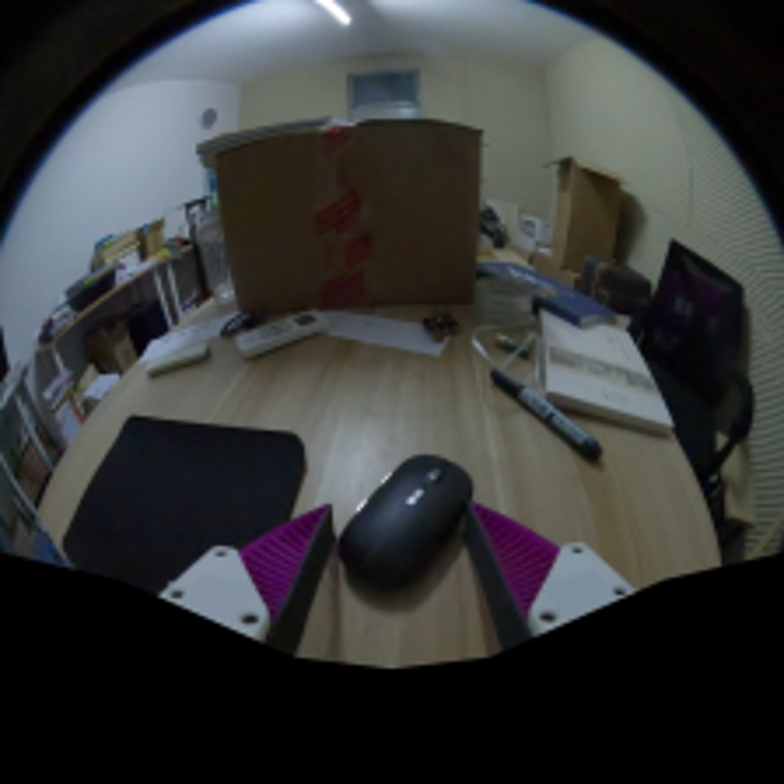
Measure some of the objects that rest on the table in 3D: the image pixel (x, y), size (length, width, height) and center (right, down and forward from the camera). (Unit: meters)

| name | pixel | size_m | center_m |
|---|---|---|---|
| black computer mouse | [393, 537] | [0.089, 0.050, 0.038] | [0.010, 0.082, 0.175] |

